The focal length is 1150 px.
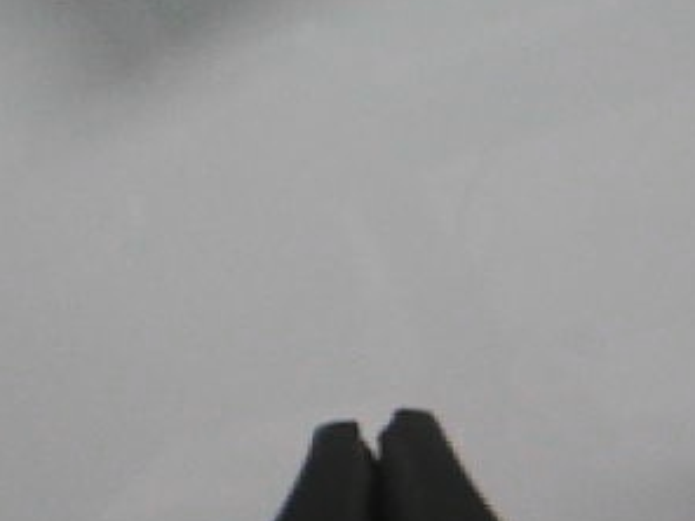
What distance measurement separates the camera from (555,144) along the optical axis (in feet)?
0.876

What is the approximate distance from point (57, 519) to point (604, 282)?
19.5 cm

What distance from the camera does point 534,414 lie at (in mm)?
301

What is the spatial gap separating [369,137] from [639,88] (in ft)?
0.216

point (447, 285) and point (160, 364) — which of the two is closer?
point (447, 285)

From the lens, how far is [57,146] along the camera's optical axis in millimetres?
310

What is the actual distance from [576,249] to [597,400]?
0.138 feet

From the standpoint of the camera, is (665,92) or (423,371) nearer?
(665,92)

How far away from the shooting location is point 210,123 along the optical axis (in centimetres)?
29.2

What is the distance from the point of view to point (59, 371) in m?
0.346

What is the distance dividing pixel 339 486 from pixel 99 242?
0.767 ft

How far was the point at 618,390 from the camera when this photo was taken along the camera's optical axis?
0.290 m

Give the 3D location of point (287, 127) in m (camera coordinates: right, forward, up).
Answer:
(-0.015, 0.286, 0.033)

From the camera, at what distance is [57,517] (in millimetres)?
372

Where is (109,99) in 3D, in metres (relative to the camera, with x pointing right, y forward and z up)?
(-0.062, 0.299, 0.042)

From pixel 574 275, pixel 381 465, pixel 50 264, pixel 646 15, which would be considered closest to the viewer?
pixel 381 465

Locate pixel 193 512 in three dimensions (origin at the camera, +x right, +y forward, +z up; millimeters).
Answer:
(-46, 354, -76)

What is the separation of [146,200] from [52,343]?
6.1cm

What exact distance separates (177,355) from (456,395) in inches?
3.19

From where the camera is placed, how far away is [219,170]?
0.978ft

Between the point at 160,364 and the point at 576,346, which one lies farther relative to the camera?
the point at 160,364

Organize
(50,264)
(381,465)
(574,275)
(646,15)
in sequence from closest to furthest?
1. (381,465)
2. (646,15)
3. (574,275)
4. (50,264)

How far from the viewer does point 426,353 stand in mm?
304
